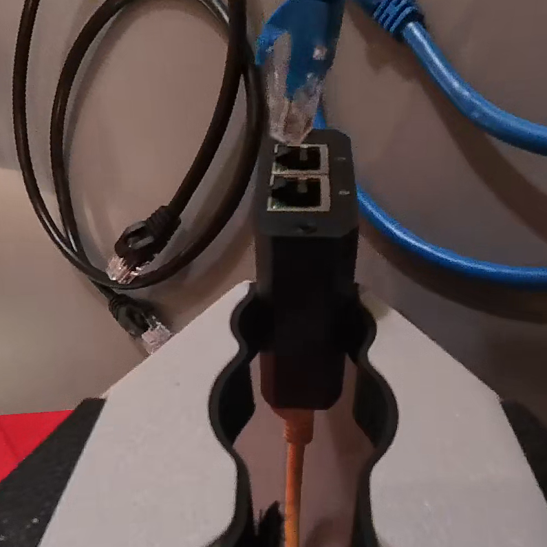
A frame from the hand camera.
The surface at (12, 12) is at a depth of 13.5 inches.
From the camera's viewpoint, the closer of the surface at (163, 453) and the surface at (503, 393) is the surface at (163, 453).
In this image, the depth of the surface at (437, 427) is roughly 3.4 inches.
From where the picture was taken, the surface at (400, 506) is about 2.8 inches away.
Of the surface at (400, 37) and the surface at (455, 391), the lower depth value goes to the surface at (455, 391).
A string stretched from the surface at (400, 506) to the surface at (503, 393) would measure 3.5 inches.
